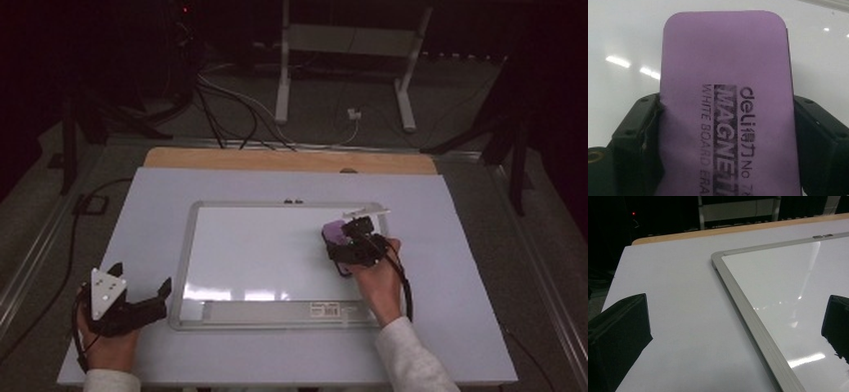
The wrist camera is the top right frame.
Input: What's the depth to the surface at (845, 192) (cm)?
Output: Around 7.3 centimeters.
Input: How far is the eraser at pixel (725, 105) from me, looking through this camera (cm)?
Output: The eraser at pixel (725, 105) sits about 8.5 centimeters away.
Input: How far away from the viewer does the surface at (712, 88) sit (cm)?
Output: Approximately 8.7 centimeters.
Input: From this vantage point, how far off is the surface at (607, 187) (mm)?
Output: 53 millimeters or so.
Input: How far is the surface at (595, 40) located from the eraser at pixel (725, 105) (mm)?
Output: 140 millimeters
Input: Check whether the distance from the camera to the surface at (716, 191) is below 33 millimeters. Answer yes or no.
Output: No.
